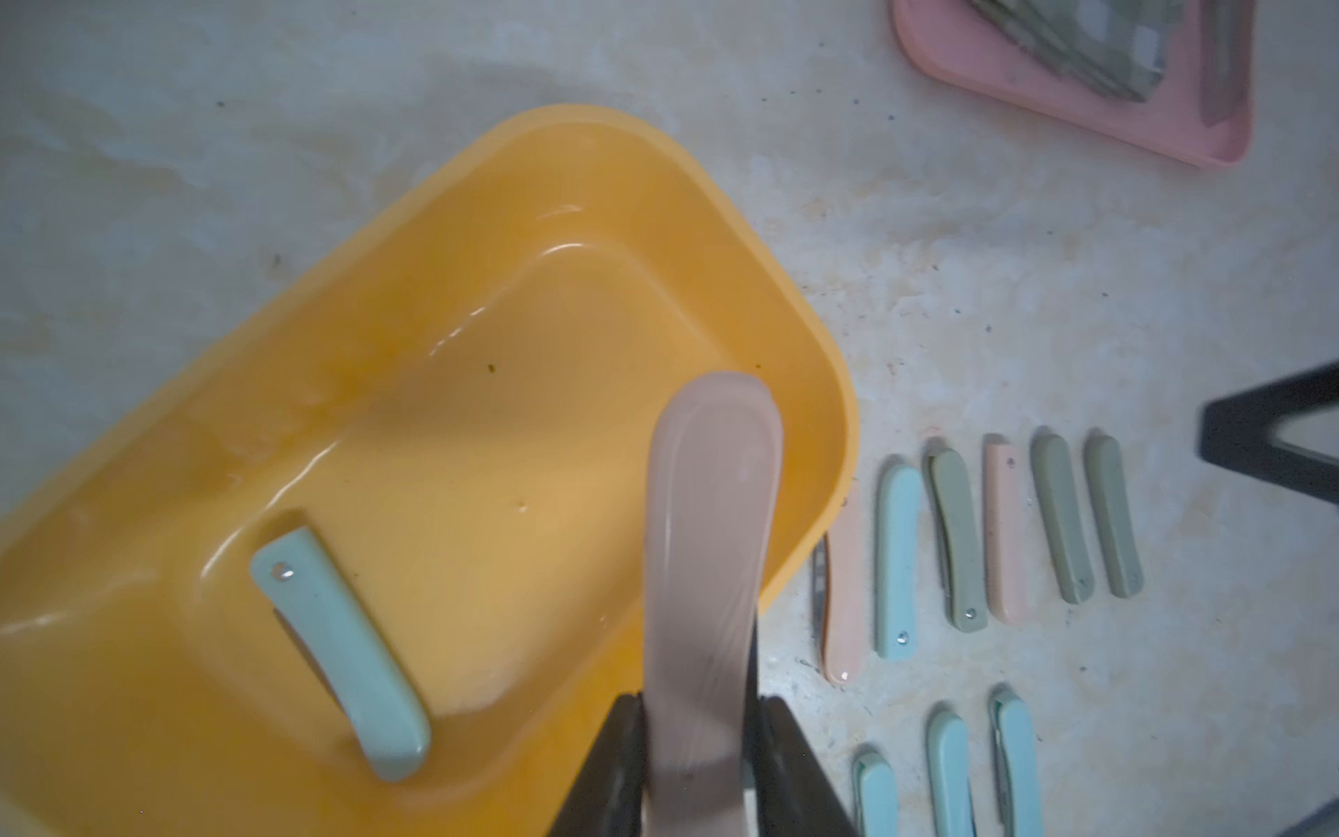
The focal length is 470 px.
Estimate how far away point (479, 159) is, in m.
0.14
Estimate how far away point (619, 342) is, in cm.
21.3
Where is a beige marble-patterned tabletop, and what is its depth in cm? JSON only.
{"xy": [978, 291], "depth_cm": 28.2}
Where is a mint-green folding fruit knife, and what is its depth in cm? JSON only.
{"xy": [339, 644], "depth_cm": 17.0}
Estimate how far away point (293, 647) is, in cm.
17.2
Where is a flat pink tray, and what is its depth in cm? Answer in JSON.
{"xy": [1015, 87], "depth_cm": 28.2}
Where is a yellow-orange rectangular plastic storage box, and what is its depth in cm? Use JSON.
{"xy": [434, 239], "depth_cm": 15.4}
